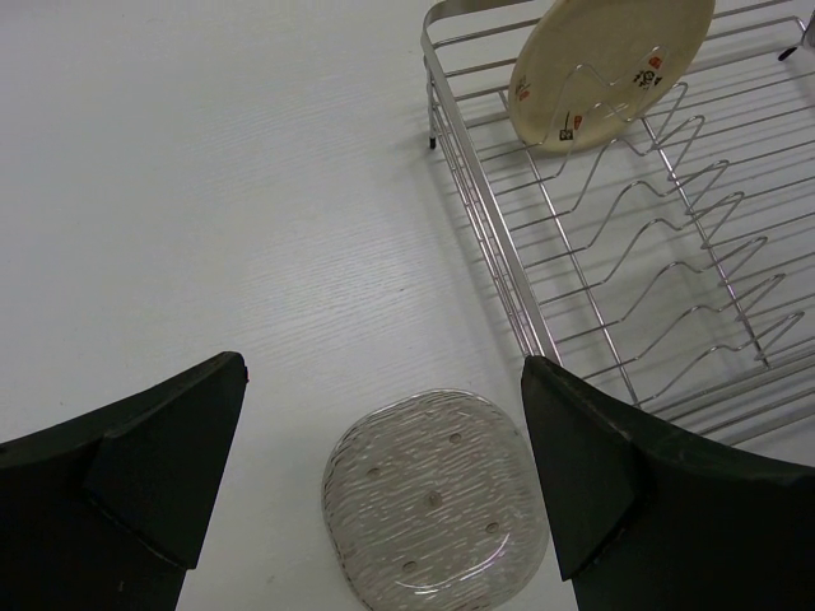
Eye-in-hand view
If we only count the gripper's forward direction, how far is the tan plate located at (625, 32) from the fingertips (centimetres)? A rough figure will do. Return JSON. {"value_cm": 29}
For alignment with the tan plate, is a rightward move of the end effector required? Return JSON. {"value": true}
